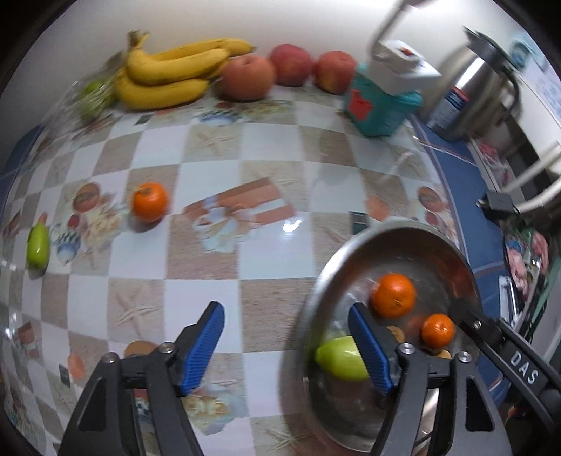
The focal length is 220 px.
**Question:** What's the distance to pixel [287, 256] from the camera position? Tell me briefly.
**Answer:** The estimated depth of pixel [287, 256] from the camera is 18.9 centimeters.

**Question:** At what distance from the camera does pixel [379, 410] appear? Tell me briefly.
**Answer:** The distance between the lens and pixel [379, 410] is 15.4 centimeters.

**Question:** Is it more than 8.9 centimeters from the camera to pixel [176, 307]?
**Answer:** Yes

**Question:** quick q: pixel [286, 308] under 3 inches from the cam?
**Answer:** No

